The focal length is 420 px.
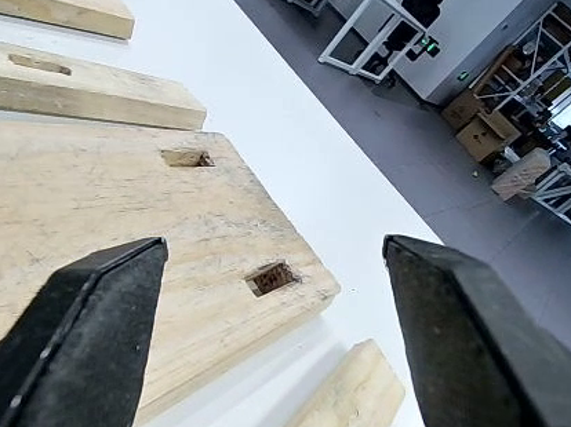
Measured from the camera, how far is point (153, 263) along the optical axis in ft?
0.305

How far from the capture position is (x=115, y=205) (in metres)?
0.190

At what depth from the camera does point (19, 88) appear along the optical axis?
0.215m

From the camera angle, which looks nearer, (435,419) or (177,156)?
(435,419)

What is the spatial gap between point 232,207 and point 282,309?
6.8cm

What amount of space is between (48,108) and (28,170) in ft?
0.246

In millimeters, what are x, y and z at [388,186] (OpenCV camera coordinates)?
(119, -31, 488)

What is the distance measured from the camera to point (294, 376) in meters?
0.219

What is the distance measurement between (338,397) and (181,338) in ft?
0.266

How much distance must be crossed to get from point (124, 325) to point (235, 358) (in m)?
0.113

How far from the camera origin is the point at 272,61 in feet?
1.752

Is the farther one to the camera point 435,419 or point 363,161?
point 363,161

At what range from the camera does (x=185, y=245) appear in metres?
0.201

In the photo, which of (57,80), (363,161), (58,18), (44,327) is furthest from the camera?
(363,161)

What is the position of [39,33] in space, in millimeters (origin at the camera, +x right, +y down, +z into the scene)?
(-166, -121, 283)

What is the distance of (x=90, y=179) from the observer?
7.52 inches

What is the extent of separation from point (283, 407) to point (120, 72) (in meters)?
0.232

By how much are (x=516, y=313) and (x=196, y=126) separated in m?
0.288

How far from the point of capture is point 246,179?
274 millimetres

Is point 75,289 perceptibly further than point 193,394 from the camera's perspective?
No

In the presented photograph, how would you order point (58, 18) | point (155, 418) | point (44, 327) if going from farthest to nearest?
point (58, 18) > point (155, 418) > point (44, 327)

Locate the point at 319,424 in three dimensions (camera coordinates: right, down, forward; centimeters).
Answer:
(1.4, 9.1, 17.7)

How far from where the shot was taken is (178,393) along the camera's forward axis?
155 millimetres
